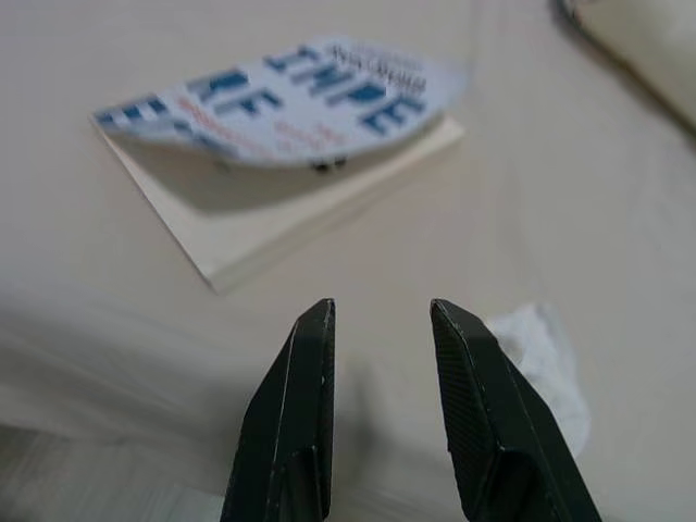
**Question:** How far away from the viewer does point (147, 238) sit?
**Answer:** 246 millimetres

**Question:** How far is it from the small white crumpled scrap seen at (538, 353) over to point (83, 125)?
**Answer:** 307 millimetres

**Question:** I'm trying to tell which is farther from the camera, point (83, 125) or the small white crumpled scrap seen at (538, 353).
**Answer:** Point (83, 125)

**Question:** Point (40, 345) is how far from the camera?
**Answer:** 240 millimetres

